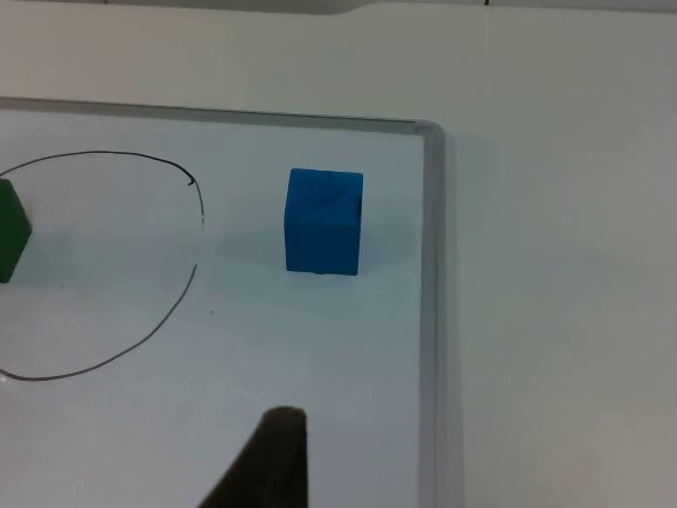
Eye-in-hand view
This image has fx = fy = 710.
Taking depth into account, the blue cube located at (322,221) and the surface at (560,76) are 316 millimetres apart.
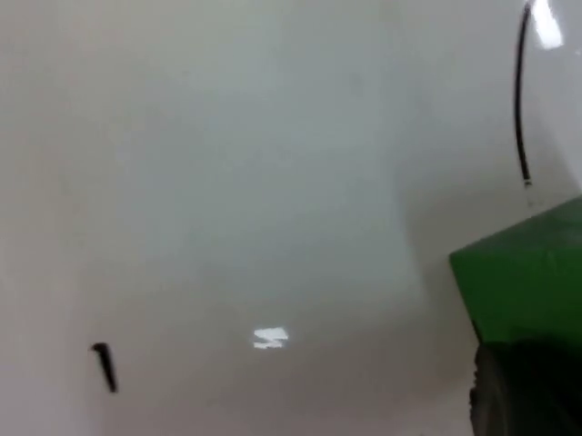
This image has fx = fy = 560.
Taking depth into account, the surface at (344,408) and the surface at (307,34) are 88 millimetres apart.
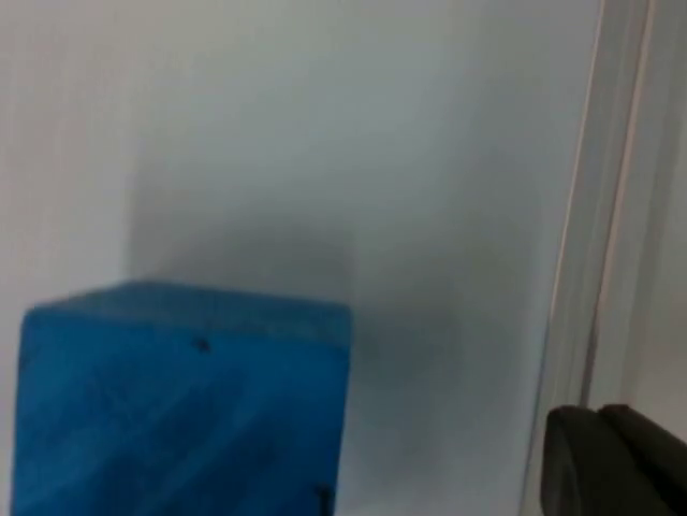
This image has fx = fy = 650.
Taking depth into account, the blue cube located at (184,399) and the surface at (611,463) are 63 millimetres apart.
